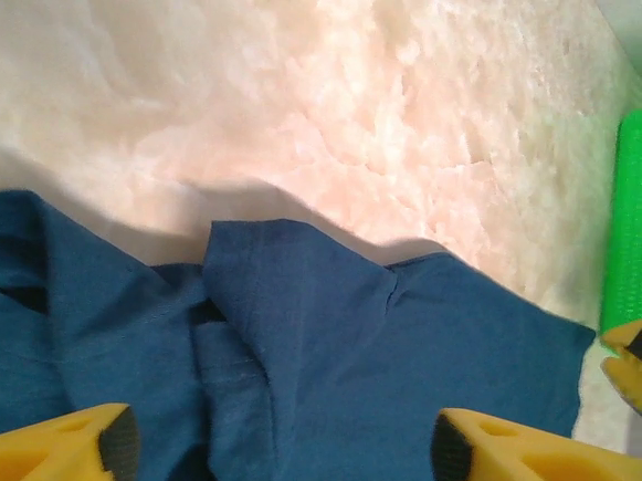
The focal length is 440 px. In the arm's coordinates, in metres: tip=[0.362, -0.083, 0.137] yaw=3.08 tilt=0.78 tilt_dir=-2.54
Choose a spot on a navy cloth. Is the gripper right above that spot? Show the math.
Navy cloth: at (286, 369)
Where the gripper would land: (136, 355)
Gap right in the image ≈ 0.063 m
Gap up in the image ≈ -0.011 m
Image right, in the arm's axes = (cos(yaw), sin(yaw)) = (cos(3.08), sin(3.08)) = (-0.998, 0.062)
Image up, in the arm's axes = (-sin(yaw), cos(yaw)) = (-0.062, -0.998)
Move = gap right × image right + gap up × image up = 0.063 × (-0.998, 0.062) + (-0.011) × (-0.062, -0.998) = (-0.062, 0.015) m
New position = tip + move = (0.362, -0.083) + (-0.062, 0.015) = (0.300, -0.068) m
Distance to move = √((-0.062)² + 0.015²) = 0.064 m
Lined up (within 0.02 m)? 0.064 ≥ 0.02, so no
